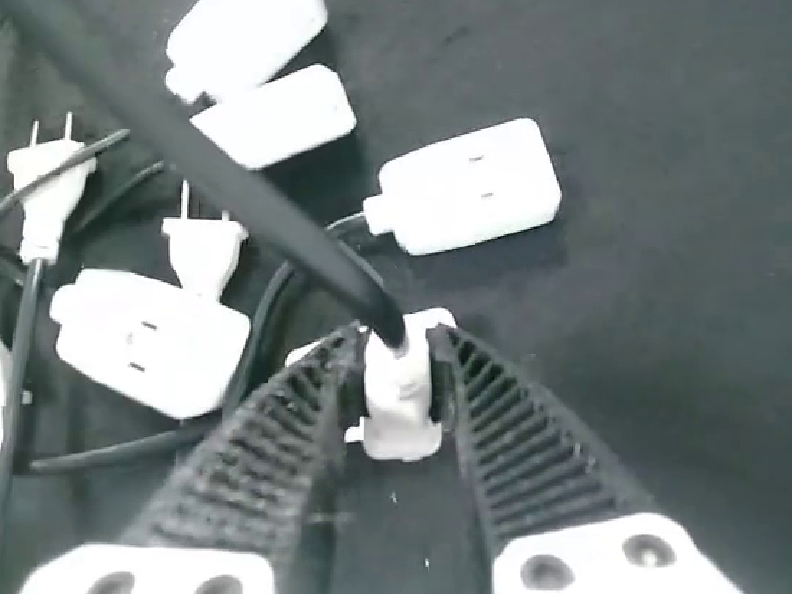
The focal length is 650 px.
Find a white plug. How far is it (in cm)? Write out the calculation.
Pixel: (203, 246)
Endpoints: (163, 224), (237, 261)
Span in pixels = √((237 − 163)² + (261 − 224)²) = 83 px
Physical span ≈ 2.5 cm
Distance from the camera = focal length × physical span / span in pixels = 650 × 2.5 / 83 = 19.6 cm
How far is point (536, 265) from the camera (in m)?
0.202
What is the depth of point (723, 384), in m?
0.189
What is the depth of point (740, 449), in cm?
18.4
